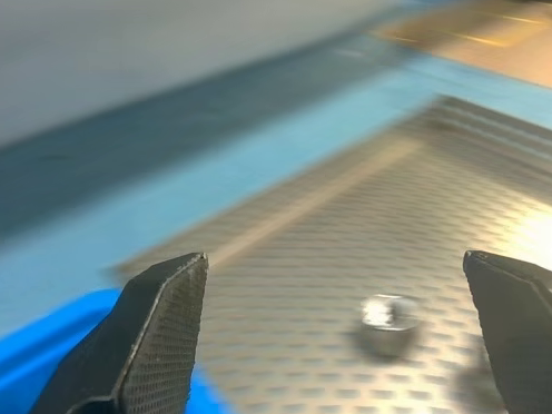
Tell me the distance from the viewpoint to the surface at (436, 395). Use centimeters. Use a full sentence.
Measured from the camera, the surface at (436, 395) is 23.7 centimeters away.
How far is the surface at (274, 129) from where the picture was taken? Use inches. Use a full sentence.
The surface at (274, 129) sits 19.1 inches from the camera.
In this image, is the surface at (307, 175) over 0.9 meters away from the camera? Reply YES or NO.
NO.
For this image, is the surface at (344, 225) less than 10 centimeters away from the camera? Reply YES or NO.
NO.
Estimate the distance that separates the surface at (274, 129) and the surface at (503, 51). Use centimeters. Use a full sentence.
Measured point to point, the surface at (274, 129) and the surface at (503, 51) are 39.4 centimeters apart.
